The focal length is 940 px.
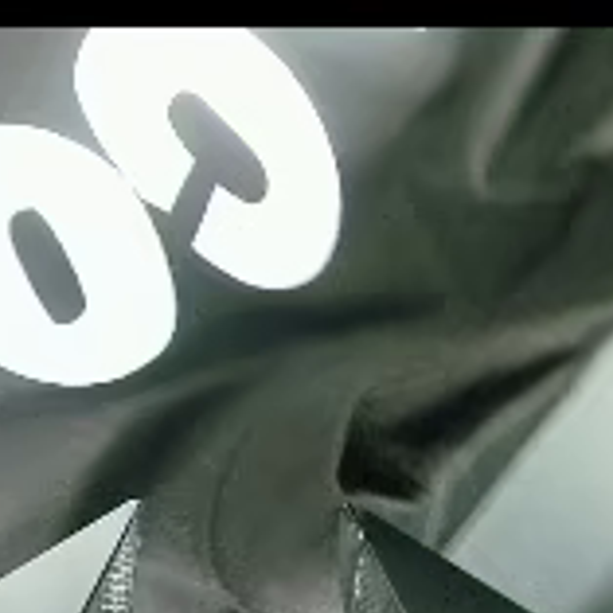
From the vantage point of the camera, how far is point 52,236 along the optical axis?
213 millimetres

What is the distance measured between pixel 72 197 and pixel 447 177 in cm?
10.8

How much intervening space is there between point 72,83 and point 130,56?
1.5 cm

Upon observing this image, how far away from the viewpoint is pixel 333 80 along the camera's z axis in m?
0.24

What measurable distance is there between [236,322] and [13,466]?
67 mm

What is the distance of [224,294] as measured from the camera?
23.9 centimetres

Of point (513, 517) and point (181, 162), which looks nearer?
point (181, 162)

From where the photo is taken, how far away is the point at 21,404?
221 millimetres

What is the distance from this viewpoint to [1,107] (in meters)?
0.20

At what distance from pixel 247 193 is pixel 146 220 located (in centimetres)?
2.7

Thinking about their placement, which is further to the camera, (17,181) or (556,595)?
(556,595)

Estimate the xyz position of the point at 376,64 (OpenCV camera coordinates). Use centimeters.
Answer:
(1.8, -6.2, 24.7)

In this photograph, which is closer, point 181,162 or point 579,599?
point 181,162

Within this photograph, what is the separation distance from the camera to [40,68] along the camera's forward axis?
202 millimetres

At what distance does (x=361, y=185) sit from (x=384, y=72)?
0.03 m

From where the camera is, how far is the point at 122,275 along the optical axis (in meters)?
0.22

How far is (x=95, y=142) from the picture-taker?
0.21m

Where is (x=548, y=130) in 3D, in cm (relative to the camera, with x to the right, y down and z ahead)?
(7.0, -5.1, 28.4)

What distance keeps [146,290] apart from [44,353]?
1.13 inches

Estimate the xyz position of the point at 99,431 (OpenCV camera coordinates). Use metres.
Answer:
(-0.052, 0.032, 0.234)

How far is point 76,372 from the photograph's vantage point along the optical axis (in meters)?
0.23
